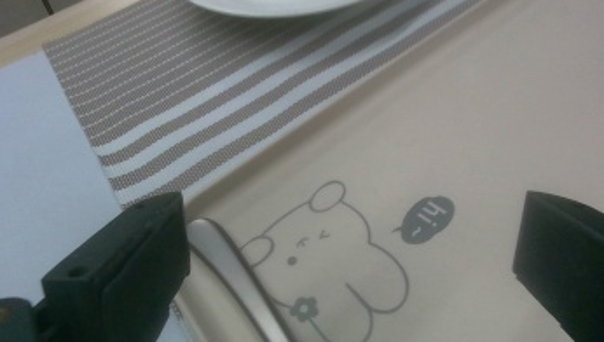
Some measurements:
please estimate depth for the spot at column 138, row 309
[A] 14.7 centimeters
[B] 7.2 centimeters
[B] 7.2 centimeters
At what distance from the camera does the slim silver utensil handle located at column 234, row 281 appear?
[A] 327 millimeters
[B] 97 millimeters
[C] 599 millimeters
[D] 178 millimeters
[D] 178 millimeters
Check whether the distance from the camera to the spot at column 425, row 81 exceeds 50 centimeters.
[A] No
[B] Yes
[A] No
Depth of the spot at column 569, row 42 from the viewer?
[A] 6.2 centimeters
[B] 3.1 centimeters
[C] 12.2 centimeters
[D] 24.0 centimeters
[D] 24.0 centimeters
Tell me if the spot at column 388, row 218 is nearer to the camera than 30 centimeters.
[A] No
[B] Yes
[B] Yes
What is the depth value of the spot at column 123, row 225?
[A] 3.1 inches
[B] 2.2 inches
[A] 3.1 inches
